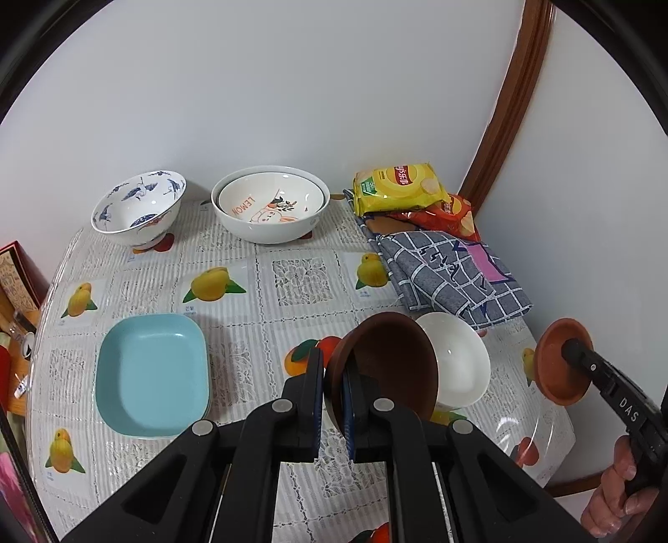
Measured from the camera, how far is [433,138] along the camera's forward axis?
485 mm

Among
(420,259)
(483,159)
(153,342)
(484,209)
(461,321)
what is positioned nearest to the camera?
(153,342)

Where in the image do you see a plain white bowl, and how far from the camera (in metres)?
(459, 364), 0.294 metres

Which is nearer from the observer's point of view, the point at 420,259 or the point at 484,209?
the point at 420,259

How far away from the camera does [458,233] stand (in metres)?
0.464

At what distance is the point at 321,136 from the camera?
0.435 m

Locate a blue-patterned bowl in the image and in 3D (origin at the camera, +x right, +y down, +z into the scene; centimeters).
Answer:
(138, 207), at (-36.2, -15.8, 36.7)

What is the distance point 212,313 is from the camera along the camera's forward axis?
1.010 ft

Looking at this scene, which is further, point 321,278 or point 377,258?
point 377,258

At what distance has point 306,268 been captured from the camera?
0.378 metres

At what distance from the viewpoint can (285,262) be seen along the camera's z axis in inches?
14.84

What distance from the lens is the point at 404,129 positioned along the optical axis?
0.457 meters

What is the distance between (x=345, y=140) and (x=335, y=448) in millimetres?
516

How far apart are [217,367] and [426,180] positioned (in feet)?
1.504

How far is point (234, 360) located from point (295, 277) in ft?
0.486

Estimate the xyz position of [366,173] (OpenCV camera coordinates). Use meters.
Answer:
(0.072, -0.234, 0.472)

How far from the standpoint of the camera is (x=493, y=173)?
1.719ft

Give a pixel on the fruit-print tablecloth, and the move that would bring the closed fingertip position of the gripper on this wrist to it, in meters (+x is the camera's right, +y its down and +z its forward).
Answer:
(259, 267), offset (-0.102, -0.068, 0.233)

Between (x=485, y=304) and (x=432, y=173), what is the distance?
26.5 cm

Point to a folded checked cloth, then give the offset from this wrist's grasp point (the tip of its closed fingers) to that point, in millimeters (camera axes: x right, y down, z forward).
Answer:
(451,272), offset (204, -66, 267)

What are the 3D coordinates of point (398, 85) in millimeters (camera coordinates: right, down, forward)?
(135, -405, 372)

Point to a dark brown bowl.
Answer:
[393, 368]

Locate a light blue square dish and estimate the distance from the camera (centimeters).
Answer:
[153,376], 22.9 centimeters
